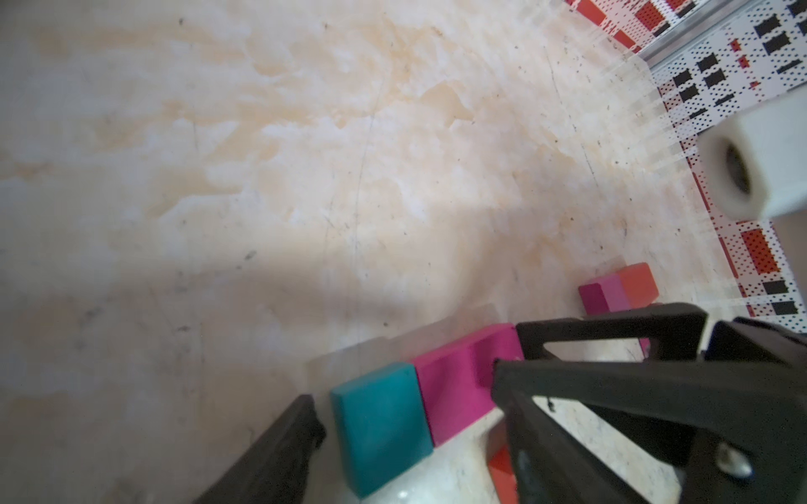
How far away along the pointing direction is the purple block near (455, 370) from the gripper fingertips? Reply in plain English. The approach-axis offset between the TCP and the purple block near (455, 370) is 2.1 cm.
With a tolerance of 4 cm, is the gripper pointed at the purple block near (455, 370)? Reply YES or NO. YES
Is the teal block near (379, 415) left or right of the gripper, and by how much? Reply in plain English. The lateral shift required before the jaws line up with the teal block near (379, 415) is 1.0 cm to the left.
